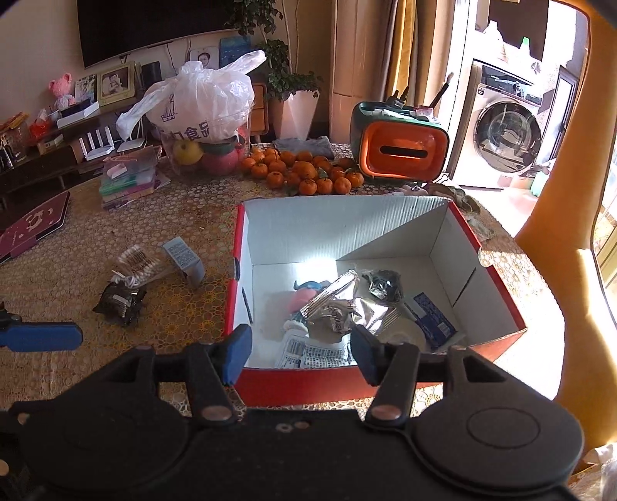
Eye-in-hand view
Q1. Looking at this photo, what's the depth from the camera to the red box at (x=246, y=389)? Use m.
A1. Around 0.222 meters.

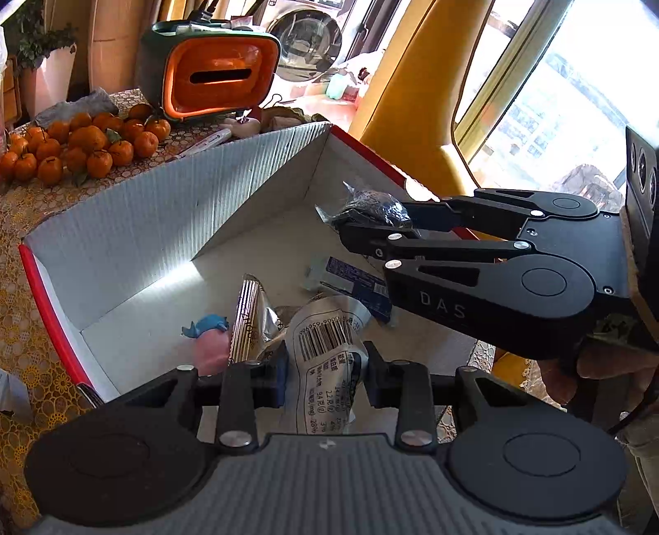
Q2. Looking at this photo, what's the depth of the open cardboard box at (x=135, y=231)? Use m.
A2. Around 0.179 meters.

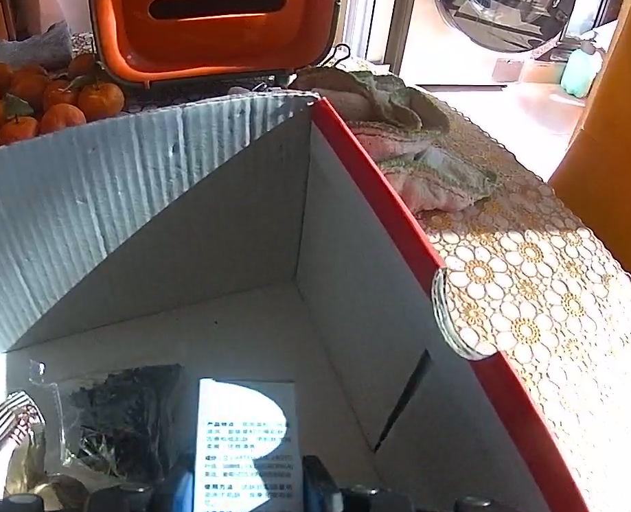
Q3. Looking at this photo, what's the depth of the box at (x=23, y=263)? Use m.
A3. Around 0.187 meters.

